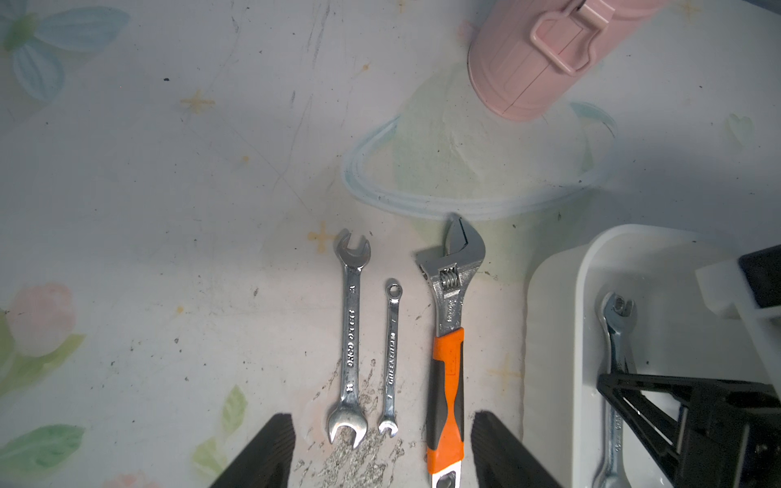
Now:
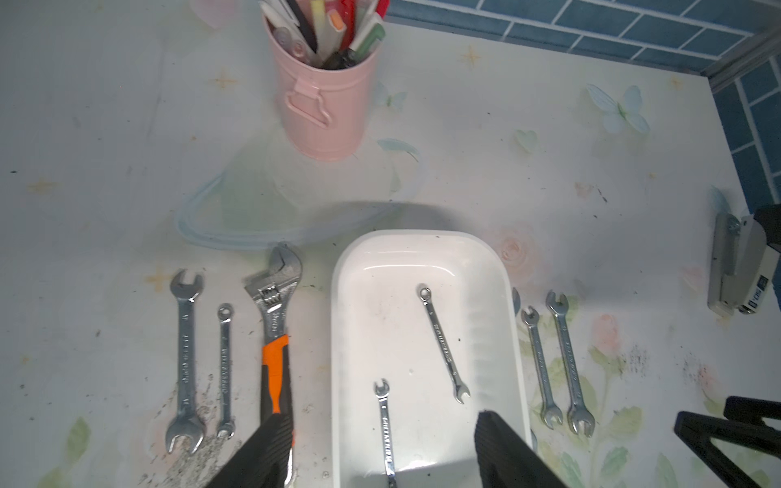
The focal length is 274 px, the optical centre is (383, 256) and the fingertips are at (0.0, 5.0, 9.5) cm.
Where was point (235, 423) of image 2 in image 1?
[396, 419]
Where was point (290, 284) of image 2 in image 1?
[472, 269]
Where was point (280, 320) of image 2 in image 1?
[457, 310]
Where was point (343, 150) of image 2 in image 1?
[538, 108]
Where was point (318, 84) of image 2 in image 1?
[613, 5]
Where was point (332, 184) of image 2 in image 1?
[515, 150]
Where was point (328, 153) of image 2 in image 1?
[522, 109]
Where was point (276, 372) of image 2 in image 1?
[452, 371]
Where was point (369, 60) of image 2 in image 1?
out of view
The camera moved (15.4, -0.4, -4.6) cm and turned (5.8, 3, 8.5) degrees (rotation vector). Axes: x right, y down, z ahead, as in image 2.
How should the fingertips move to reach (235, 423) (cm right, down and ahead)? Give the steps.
In image 1: (396, 419)
Lens distortion: small
Corrected for the turn = (396, 419) rotated by (-5.8, -3, -8.5) degrees = (410, 455)
Shift in x = 410 - 235 = 175 px
Pixels from centre = 410 - 383 = 27 px
Depth = (focal length * move right - pixels from centre * move ahead) / shift = (274 * 15.4 - 27 * (-4.6)) / 175 = (4219.6 - (-124.2)) / 175 = 4343.8 / 175 = 24.8 cm
Right of the camera ≈ -13.4 cm
Down from the camera ≈ 14.1 cm
Offset = (right, down, depth) - fingertips = (-13.4, 14.1, 24.8) - (0.0, 5.0, 9.5) = (-13.4, 9.1, 15.3) cm
Would closing now pinch that exact spot? no
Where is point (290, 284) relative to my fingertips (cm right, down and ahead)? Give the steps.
In image 1: (472, 269)
Lens distortion: small
Corrected for the turn = (472, 269) rotated by (-5.8, -3, -8.5) degrees = (460, 284)
Shift in x = 460 - 290 = 170 px
Pixels from centre = 460 - 383 = 77 px
Depth = (focal length * move right - pixels from centre * move ahead) / shift = (274 * 15.4 - 77 * (-4.6)) / 170 = (4219.6 - (-354.2)) / 170 = 4573.8 / 170 = 26.9 cm
Right of the camera ≈ -9.1 cm
Down from the camera ≈ 2.6 cm
Offset = (right, down, depth) - fingertips = (-9.1, 2.6, 26.9) - (0.0, 5.0, 9.5) = (-9.1, -2.4, 17.4) cm
Would closing now pinch that exact spot? no
